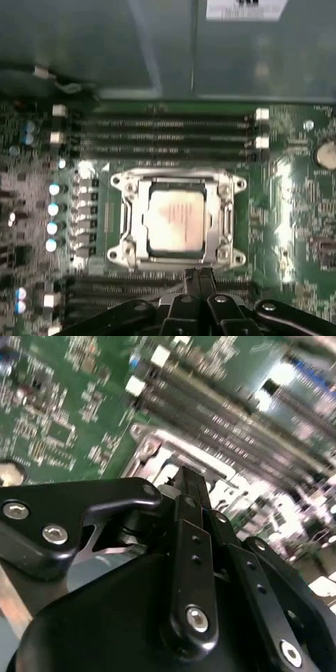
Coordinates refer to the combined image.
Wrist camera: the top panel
### What's the distance between the cpu at 176,222 and pixel 214,281 in meters? Number only.
0.068

### Work out how far the green motherboard at 302,231 is from the metal-framed socket at 127,234. In meters, please. Number only.
0.130

### What distance separates the cpu at 176,222 from the camera in meters? Number only.
0.201

### Tell me the distance from the camera to the metal-framed socket at 127,234. In meters, please. Number only.
0.206

### Tell me the distance from the viewpoint to pixel 214,281. In meters, please. Number only.
0.138

### Is the green motherboard at 302,231 out past 0.095 metres from the camera? (Y/N)
Y

